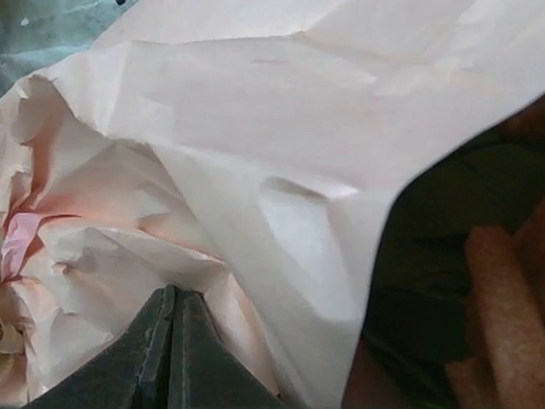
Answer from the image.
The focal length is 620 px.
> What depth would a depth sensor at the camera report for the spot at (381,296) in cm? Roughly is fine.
12
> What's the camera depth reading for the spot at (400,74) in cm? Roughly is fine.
9
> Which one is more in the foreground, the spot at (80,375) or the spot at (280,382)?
spot at (80,375)
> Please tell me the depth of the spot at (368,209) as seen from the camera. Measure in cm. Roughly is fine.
8
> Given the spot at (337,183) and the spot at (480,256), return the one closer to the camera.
spot at (337,183)
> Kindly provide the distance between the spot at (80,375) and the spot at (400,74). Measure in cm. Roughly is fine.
7
